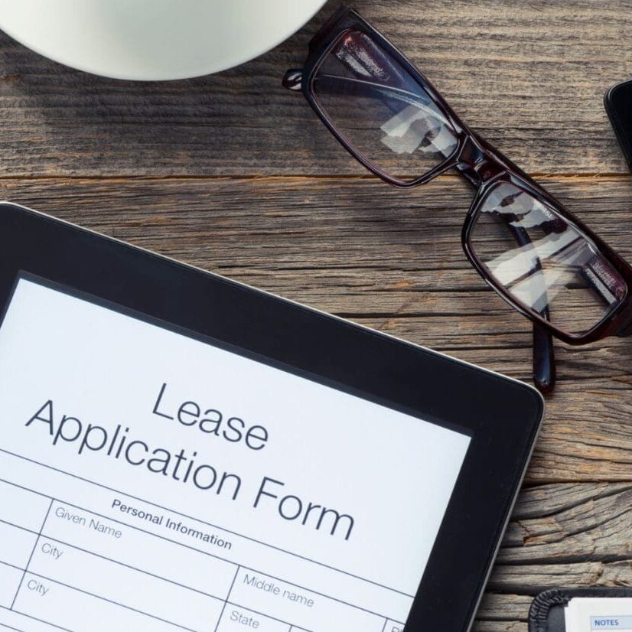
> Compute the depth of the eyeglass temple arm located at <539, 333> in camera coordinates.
18.9 in
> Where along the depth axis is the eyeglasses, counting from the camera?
19.0 in
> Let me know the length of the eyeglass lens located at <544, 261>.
2.1 in
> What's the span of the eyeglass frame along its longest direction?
5.4 in
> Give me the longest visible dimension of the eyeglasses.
5.4 in
